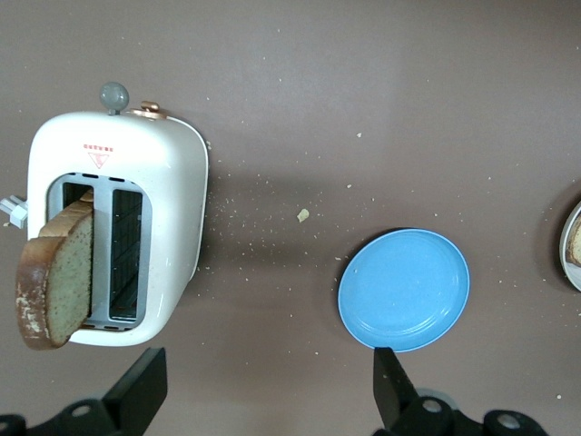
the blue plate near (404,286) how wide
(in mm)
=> 197 mm.
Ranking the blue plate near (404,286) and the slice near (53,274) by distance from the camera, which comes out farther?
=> The blue plate.
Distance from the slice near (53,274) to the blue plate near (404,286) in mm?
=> 443 mm.
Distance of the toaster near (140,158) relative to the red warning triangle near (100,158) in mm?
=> 32 mm.
